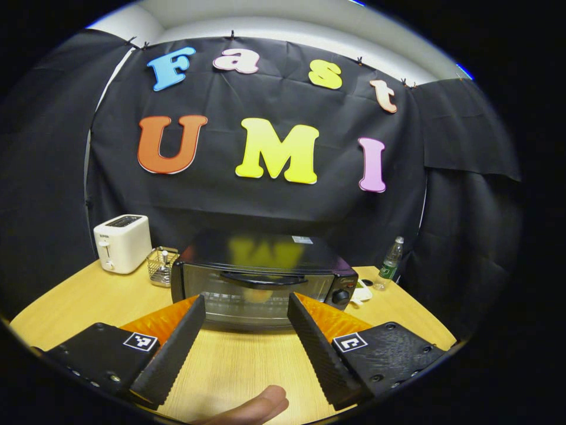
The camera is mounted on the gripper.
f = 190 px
Of the surface at 290,173 and the surface at 315,242, which has the smaller depth?
the surface at 315,242
Give the depth of the surface at 239,90 relative to the camera. I need it in metres.
0.606 m
Is the surface at 345,265 farther from the camera than the surface at 307,204? Reply YES or NO.
NO
